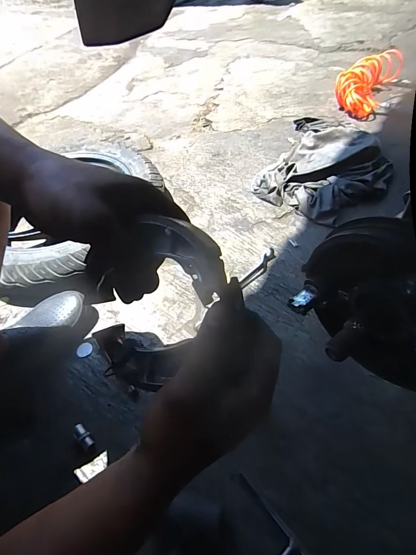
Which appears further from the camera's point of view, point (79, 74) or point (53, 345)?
point (79, 74)

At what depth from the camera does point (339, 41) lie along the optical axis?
151.4 cm

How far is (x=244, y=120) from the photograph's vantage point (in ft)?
3.59

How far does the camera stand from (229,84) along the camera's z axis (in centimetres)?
132.5

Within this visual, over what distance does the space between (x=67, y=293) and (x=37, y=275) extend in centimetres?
7.0

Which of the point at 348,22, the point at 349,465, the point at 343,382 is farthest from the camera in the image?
the point at 348,22

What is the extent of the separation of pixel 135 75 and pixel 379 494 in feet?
5.70

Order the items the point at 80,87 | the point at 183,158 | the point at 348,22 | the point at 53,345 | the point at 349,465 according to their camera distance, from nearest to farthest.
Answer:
the point at 349,465 → the point at 53,345 → the point at 183,158 → the point at 80,87 → the point at 348,22

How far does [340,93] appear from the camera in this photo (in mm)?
1064

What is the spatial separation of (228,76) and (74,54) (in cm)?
88.6

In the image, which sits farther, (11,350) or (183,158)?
(183,158)

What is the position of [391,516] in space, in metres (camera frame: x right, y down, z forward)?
(0.235, 0.305, 0.399)

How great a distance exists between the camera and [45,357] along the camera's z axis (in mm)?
537

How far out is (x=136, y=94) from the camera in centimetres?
137.5

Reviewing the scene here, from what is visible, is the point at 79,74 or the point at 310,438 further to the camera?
the point at 79,74

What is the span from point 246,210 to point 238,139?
0.35m

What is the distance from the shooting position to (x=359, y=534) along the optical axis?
0.39m

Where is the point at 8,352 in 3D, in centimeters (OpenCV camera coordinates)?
(-32.6, 12.3, 51.2)

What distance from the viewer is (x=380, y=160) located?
734mm

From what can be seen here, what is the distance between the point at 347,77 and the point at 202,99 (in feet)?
1.76

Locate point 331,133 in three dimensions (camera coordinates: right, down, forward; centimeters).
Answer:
(33.6, -39.4, 85.2)

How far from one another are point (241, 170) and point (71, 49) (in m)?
1.47

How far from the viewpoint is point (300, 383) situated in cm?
50.4
